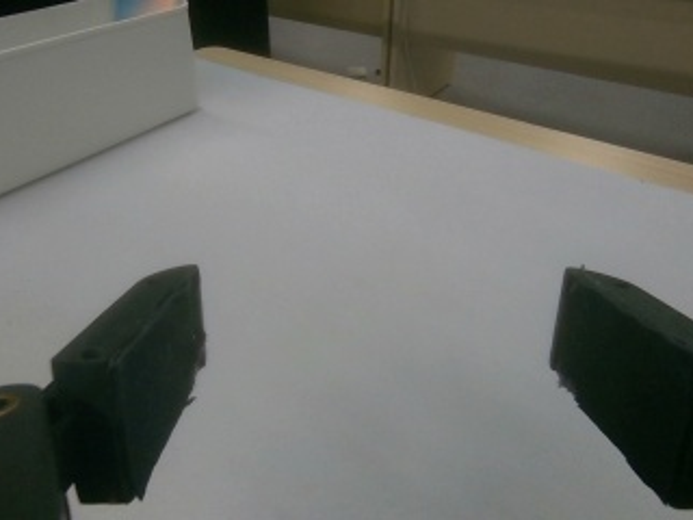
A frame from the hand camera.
> Find the distance between the spot at [66, 232] and the camera.
About 0.306m.
> What is the depth value of the spot at [224, 345]?
About 0.240m.
> is the camera less than 0.1m away from the spot at [503, 269]
(Y/N)
N.
> Work out how far the spot at [665, 196] is from the camera's viewpoint.
About 0.345m.
> Of the spot at [332, 282] and the spot at [655, 35], which has the smaller depth?
The spot at [332, 282].
